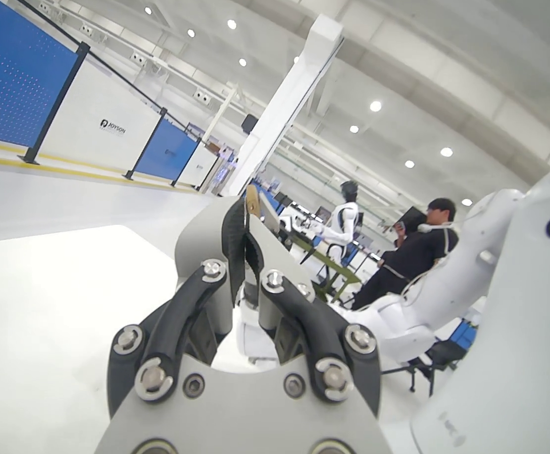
- What is the distance between the camera and the point at column 104, row 418 in feet? Roughly is fine.
- 1 ft
- Please estimate how far the point at column 83, row 178 lies from the point at column 34, row 293. Answer in feet. Roughly is fine.
- 8 ft
- Looking at this photo, is the point at column 40, row 170 farther from the camera than the point at column 83, row 178? Write 1 for yes and 0 for no.
- 0
- From where this photo was taken, how far away is the point at column 34, row 293 in feet? Roughly is fine.
- 1 ft
